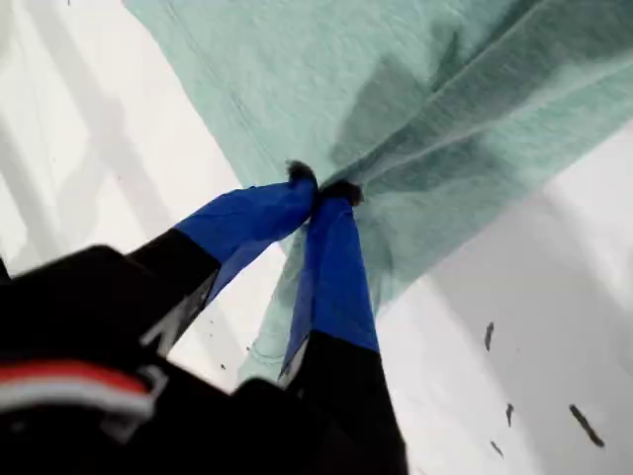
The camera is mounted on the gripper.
[request] the depth at pixel (567, 253)?
[reply] About 18.9 centimeters
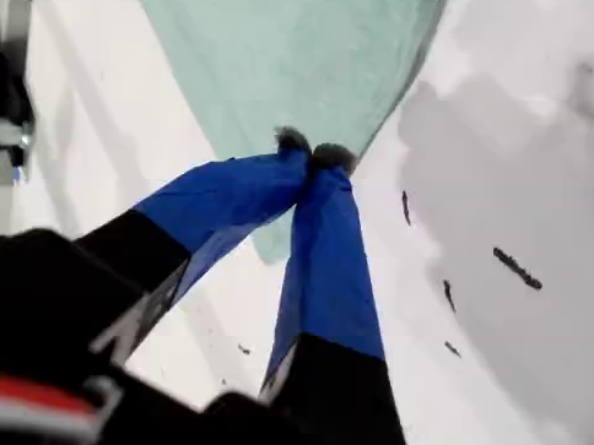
[request] the depth at pixel (443, 305)?
[reply] About 21.6 centimeters
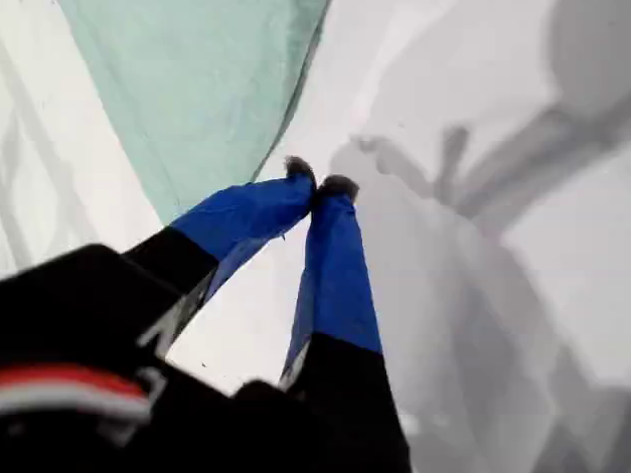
[request] the depth at pixel (491, 18)?
[reply] About 15.6 centimeters
